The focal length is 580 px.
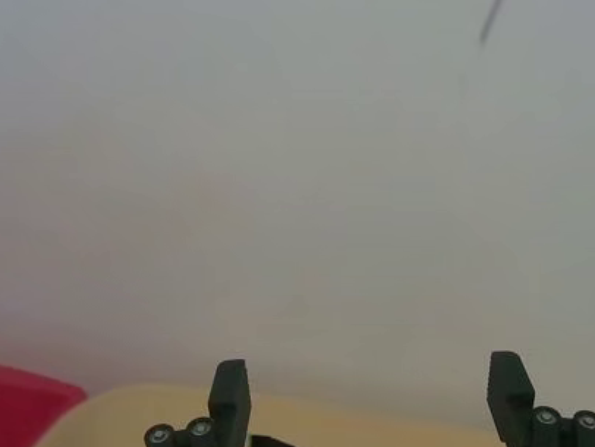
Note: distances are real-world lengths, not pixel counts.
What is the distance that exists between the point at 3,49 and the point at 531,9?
0.985 ft

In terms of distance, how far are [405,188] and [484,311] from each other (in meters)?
0.10

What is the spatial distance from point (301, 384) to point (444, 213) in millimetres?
160

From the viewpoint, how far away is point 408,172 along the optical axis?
34.5 centimetres

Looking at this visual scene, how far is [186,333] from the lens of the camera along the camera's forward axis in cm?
40.6

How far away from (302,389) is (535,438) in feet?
0.93

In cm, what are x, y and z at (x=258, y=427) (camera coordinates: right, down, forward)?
(-2.2, 11.9, 33.5)

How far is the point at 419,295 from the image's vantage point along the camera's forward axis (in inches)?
14.68

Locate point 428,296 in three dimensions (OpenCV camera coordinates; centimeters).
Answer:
(8.6, 4.8, 37.2)

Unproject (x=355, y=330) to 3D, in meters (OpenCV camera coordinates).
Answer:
(0.040, 0.073, 0.389)

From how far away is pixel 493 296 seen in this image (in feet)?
1.20

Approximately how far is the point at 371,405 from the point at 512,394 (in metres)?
0.26

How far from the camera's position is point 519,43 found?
0.31 metres

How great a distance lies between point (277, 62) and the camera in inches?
13.14

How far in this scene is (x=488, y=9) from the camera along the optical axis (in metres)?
0.30

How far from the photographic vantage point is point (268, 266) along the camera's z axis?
0.38 metres

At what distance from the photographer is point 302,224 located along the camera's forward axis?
36.9cm

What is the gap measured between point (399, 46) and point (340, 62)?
0.03 m
